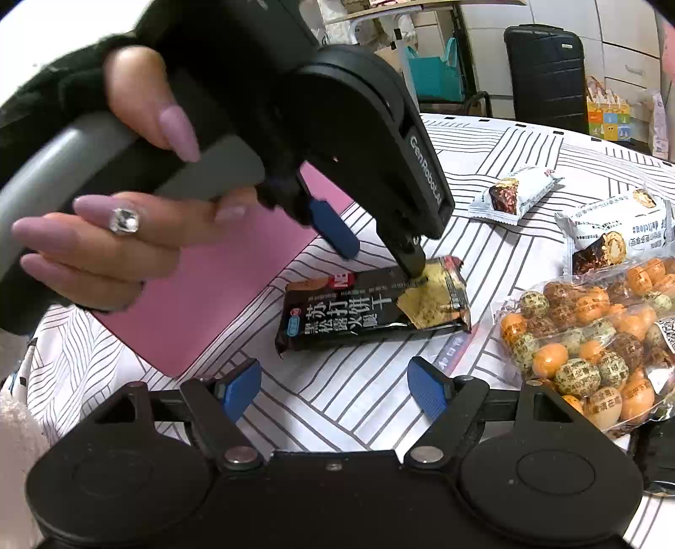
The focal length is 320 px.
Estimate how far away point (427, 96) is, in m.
1.153
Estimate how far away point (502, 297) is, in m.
0.170
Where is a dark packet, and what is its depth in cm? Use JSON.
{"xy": [343, 307], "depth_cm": 18.8}
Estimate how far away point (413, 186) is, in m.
0.109
